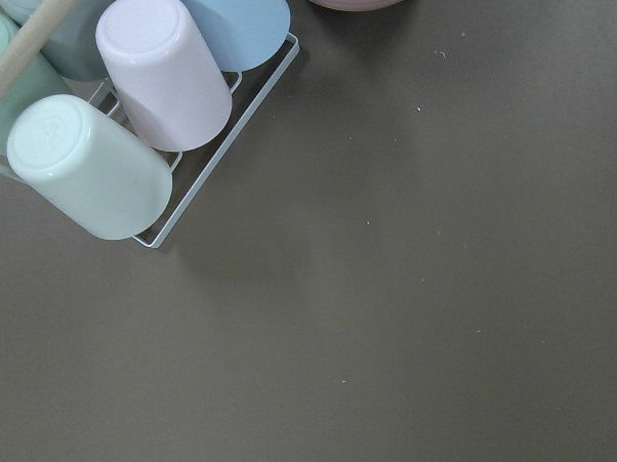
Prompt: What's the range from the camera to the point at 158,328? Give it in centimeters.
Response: about 40.3 centimeters

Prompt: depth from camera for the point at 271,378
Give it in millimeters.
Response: about 388 millimeters

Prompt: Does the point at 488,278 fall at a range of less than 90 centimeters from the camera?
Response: yes

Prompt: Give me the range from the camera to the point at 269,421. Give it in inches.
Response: about 15.1 inches

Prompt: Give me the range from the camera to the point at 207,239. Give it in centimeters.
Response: about 41.2 centimeters

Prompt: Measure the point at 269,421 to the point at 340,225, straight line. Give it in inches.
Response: about 6.7 inches

